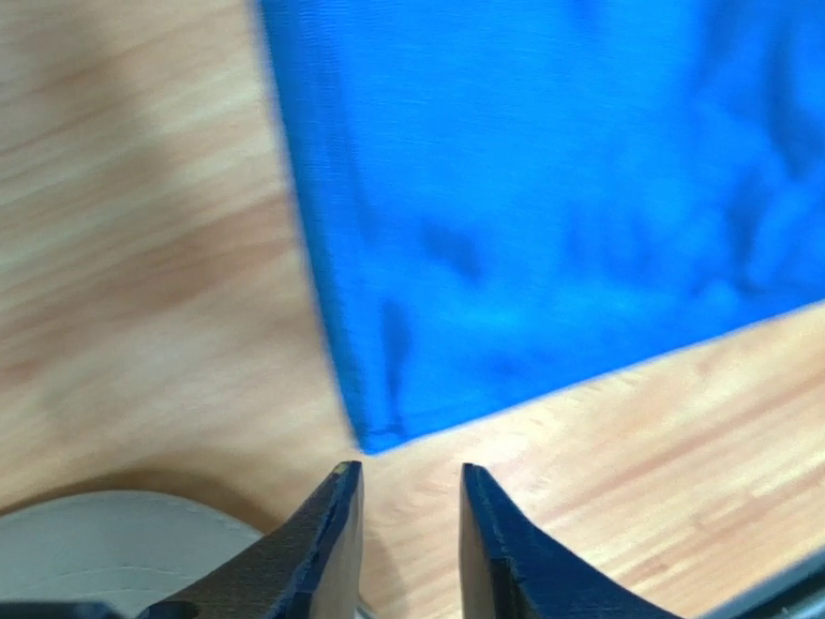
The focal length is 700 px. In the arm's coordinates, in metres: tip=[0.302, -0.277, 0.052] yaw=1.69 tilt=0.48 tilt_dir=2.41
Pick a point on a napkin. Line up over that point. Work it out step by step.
Napkin: at (686, 193)
Spot straight below the gripper: (355, 386)
Error right in the image ≈ 0.095 m
Error up in the image ≈ 0.041 m
Image right, in the arm's axes = (cos(yaw), sin(yaw)) = (cos(1.69), sin(1.69)) = (-0.119, 0.993)
Image up, in the arm's axes = (-sin(yaw), cos(yaw)) = (-0.993, -0.119)
Move = error right · image right + error up · image up = 0.095 · (-0.119, 0.993) + 0.041 · (-0.993, -0.119) = (-0.052, 0.089) m
Goal = tip + move = (0.302, -0.277) + (-0.052, 0.089) = (0.250, -0.188) m
Length of the move = √((-0.052)² + 0.089²) = 0.103 m
Lined up already (within 0.02 m)? 0.103 ≥ 0.02, so no
